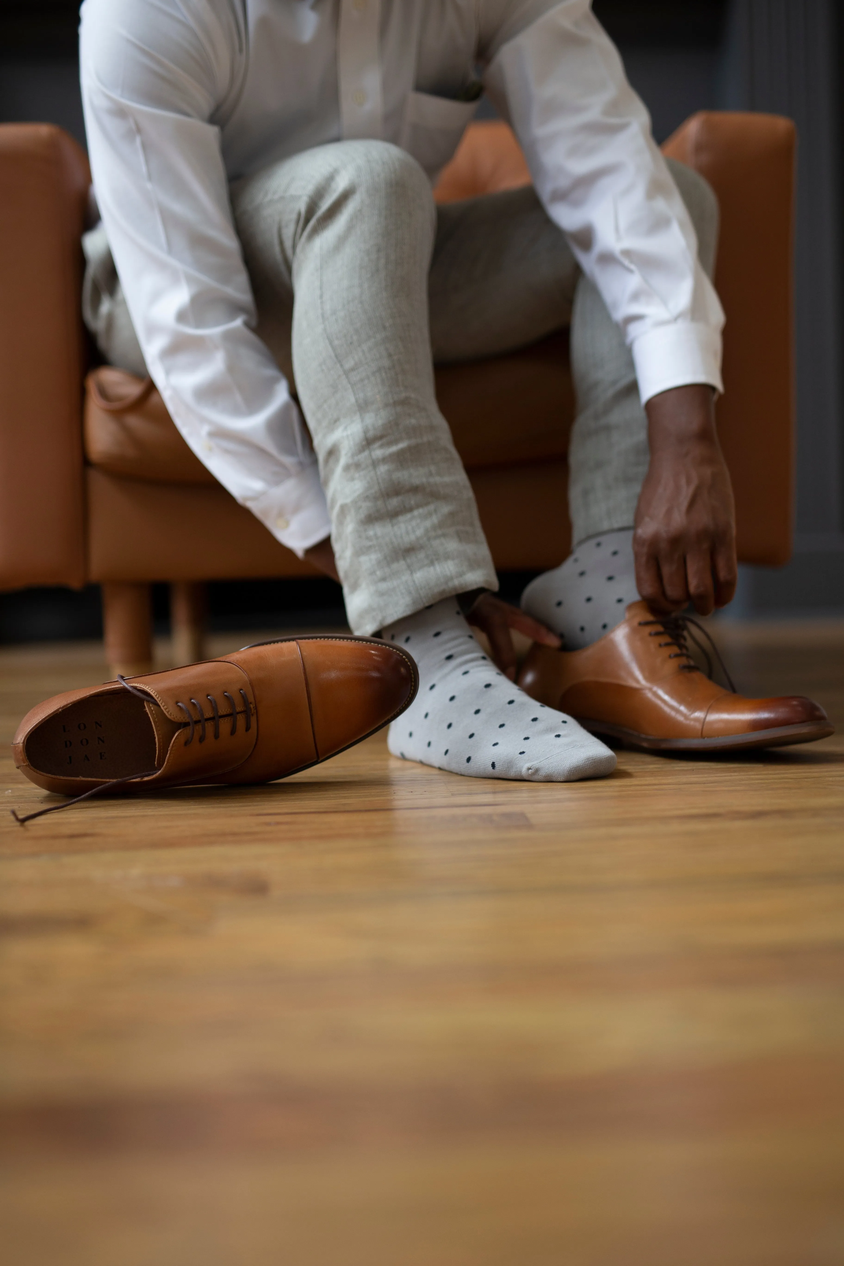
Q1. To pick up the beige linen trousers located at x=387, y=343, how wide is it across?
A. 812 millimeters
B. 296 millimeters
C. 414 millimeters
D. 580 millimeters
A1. C

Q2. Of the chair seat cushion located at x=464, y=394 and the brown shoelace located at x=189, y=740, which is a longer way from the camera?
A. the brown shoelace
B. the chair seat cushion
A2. B

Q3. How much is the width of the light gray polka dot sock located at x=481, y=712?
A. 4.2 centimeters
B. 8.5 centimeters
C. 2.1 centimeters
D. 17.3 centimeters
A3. B

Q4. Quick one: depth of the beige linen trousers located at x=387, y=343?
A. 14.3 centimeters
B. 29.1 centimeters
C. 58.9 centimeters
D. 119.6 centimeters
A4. D

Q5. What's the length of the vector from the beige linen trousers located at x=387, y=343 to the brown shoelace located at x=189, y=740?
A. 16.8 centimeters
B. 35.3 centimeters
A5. B

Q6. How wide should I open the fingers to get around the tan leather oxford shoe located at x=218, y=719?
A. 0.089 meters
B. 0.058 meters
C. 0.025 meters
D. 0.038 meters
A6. A

